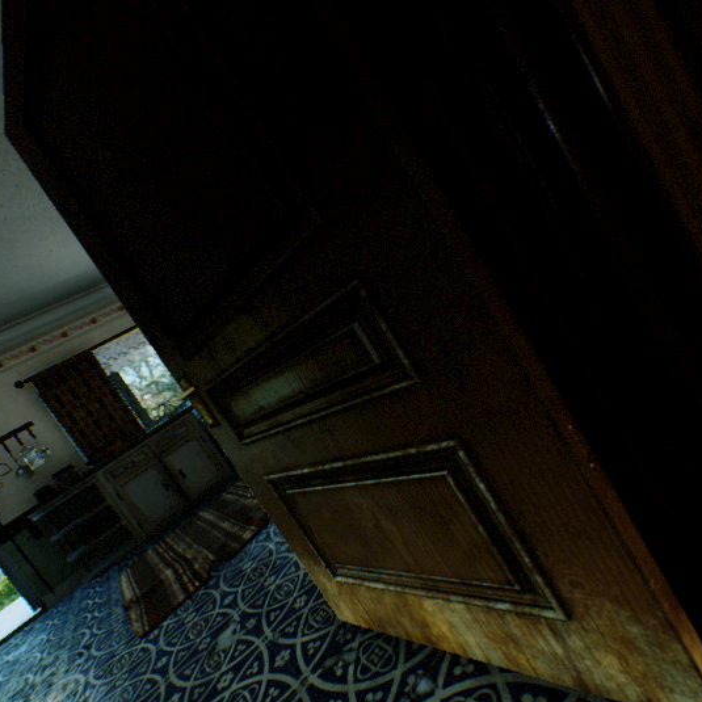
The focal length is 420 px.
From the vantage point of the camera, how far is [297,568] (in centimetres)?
227

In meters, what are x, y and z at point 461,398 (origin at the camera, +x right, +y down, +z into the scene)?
(0.21, 0.09, 0.82)

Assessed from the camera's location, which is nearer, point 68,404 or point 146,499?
point 146,499

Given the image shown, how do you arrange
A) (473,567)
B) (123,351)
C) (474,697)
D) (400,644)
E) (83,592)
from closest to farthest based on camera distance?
1. (473,567)
2. (474,697)
3. (400,644)
4. (83,592)
5. (123,351)

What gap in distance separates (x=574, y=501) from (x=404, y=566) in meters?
0.60

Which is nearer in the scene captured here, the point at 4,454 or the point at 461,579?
the point at 461,579

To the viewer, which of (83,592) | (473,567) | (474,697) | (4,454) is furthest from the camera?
(4,454)

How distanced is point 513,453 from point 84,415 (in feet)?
19.2

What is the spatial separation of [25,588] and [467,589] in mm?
5893

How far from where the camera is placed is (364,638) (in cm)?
151

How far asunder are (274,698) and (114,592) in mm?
3219

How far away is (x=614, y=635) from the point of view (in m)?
0.85

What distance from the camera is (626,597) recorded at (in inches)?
31.3

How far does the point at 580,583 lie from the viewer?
846 mm

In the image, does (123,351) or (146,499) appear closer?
(146,499)

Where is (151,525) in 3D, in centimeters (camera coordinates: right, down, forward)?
(-240, 210, 479)

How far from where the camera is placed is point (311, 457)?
4.08 ft

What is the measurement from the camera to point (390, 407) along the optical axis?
95 centimetres

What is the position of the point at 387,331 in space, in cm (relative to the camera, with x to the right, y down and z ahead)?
(7, -4, 84)

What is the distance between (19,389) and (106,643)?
146 inches

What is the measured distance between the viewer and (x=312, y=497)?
1335 mm

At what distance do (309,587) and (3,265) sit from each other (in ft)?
13.7

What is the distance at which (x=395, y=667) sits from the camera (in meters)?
1.32
